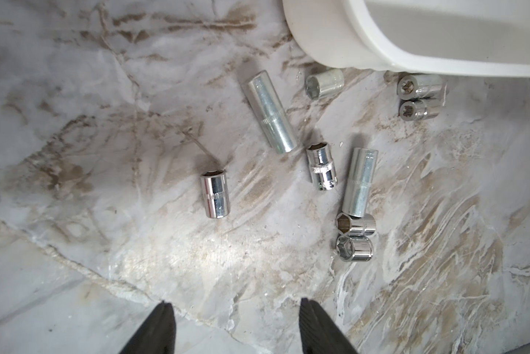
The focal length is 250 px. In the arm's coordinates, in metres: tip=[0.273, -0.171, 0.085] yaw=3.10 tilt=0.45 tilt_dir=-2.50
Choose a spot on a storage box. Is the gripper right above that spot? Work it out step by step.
Storage box: at (320, 20)
Where the gripper would land: (199, 235)
Error right in the picture ≈ 0.051 m
Error up in the picture ≈ 0.111 m
Picture right, in the arm's axes = (cos(yaw), sin(yaw)) = (cos(3.10), sin(3.10)) = (-0.999, 0.042)
Picture up, in the arm's axes = (-sin(yaw), cos(yaw)) = (-0.042, -0.999)
Move = error right × picture right + error up × picture up = 0.051 × (-0.999, 0.042) + 0.111 × (-0.042, -0.999) = (-0.056, -0.109) m
New position = tip + move = (0.273, -0.171) + (-0.056, -0.109) = (0.217, -0.280) m
Length of the move = √((-0.056)² + (-0.109)²) = 0.123 m
Lined up (within 0.02 m)? 0.123 ≥ 0.02, so no
